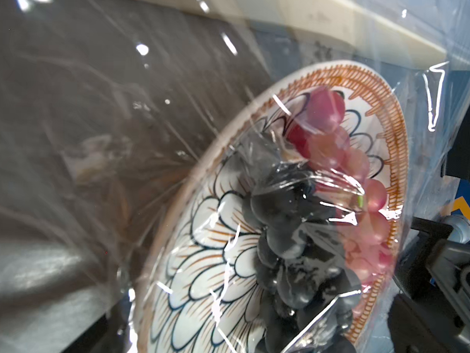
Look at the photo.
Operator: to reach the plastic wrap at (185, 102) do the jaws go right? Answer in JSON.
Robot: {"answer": false}
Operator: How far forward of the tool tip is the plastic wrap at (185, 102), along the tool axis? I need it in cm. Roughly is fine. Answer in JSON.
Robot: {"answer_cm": 4}
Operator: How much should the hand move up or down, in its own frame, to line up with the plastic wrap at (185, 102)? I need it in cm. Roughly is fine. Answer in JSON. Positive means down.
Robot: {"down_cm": -6}
